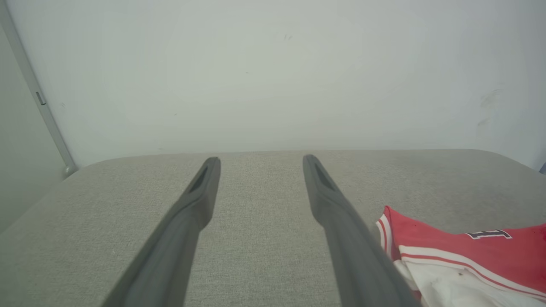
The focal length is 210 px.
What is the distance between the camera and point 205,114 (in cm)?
62.7

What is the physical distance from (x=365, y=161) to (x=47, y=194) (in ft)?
2.084

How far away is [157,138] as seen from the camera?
652mm

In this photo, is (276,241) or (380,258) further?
(276,241)

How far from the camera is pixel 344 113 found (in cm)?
66.4

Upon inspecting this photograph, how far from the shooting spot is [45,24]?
47.7 cm

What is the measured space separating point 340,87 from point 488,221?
1.479 feet

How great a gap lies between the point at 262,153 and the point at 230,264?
0.283 metres

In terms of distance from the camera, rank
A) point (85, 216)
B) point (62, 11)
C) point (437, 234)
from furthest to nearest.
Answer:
point (62, 11) → point (85, 216) → point (437, 234)

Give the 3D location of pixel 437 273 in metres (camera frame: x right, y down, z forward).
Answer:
(0.178, 0.137, 0.214)

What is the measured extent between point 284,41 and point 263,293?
54.8cm

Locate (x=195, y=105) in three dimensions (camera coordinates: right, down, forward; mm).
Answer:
(-222, -120, 611)

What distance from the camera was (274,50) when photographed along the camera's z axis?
561 millimetres

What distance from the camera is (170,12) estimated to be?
501 millimetres

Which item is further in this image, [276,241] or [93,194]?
[93,194]

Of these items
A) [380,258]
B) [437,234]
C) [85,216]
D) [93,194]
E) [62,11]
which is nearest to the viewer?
[380,258]

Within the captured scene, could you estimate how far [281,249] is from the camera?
0.867ft

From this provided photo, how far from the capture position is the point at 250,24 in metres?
0.528

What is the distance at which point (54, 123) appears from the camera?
59.1 centimetres

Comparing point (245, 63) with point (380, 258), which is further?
point (245, 63)

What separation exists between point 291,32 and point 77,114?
0.655 metres

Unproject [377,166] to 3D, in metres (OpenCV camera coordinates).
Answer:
(0.230, 0.044, 0.453)

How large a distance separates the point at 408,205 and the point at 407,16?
0.517 metres
